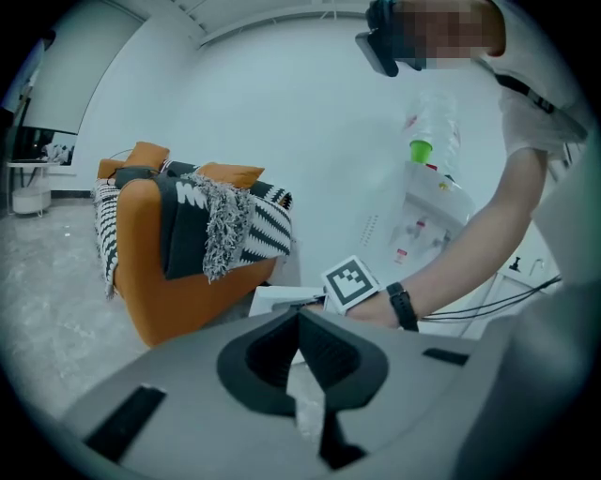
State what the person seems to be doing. operating a hand-held device
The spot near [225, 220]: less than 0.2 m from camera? No.
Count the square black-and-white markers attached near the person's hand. one
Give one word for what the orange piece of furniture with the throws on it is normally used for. sitting
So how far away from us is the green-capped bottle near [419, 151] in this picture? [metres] 0.304 m.
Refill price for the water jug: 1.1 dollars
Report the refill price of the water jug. 1.1 dollars
